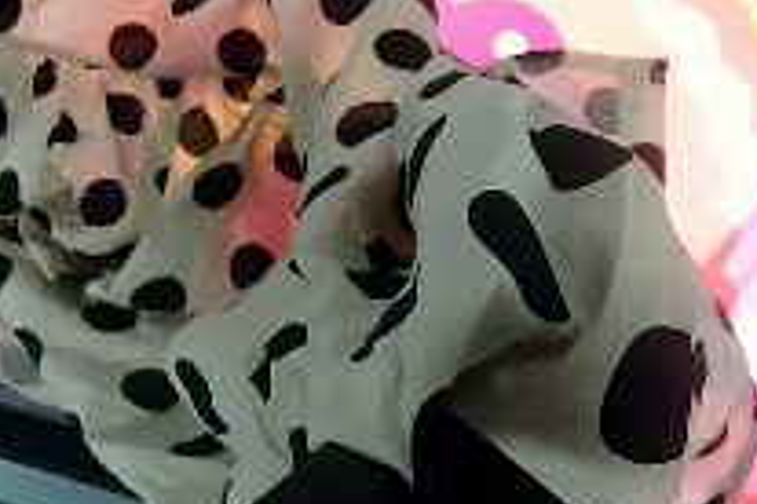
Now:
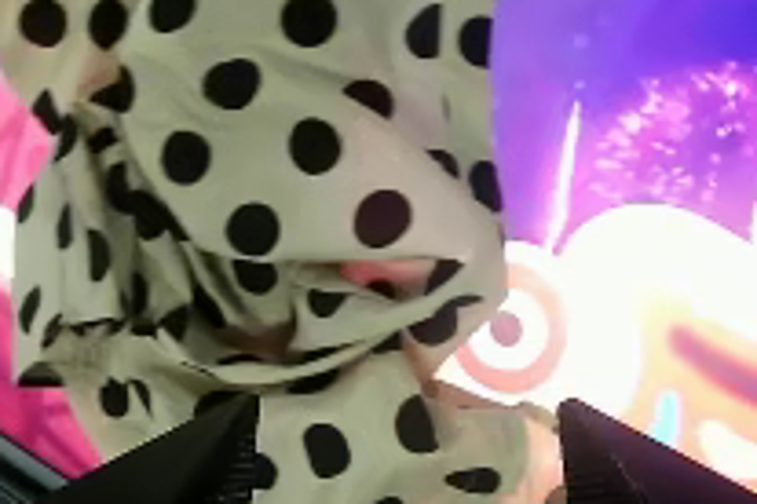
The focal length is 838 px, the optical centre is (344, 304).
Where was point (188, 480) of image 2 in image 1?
on the gripper
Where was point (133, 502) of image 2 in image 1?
on the gripper
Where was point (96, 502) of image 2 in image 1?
on the gripper
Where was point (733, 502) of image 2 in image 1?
on the gripper
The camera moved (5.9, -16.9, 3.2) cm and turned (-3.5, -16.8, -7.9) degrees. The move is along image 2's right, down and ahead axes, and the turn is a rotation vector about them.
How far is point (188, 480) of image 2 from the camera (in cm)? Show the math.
Match in image 1: it moves with the camera, so can't triangulate
Estimated depth: about 13.6 cm
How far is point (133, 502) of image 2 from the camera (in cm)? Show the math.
Match in image 1: it moves with the camera, so can't triangulate
Estimated depth: about 12.2 cm
